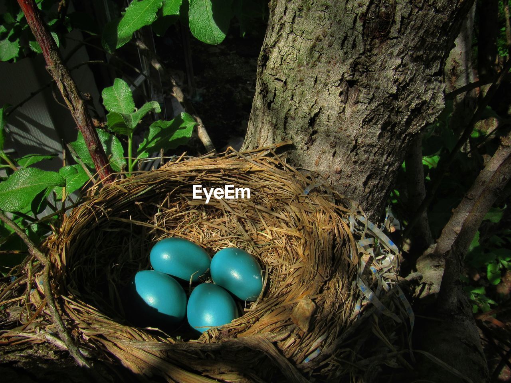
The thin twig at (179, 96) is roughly 5 millimetres across.
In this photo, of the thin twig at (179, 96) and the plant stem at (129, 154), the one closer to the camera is the plant stem.
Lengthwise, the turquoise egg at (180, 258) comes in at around 31 millimetres.
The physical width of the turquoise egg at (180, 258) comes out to 20 millimetres.
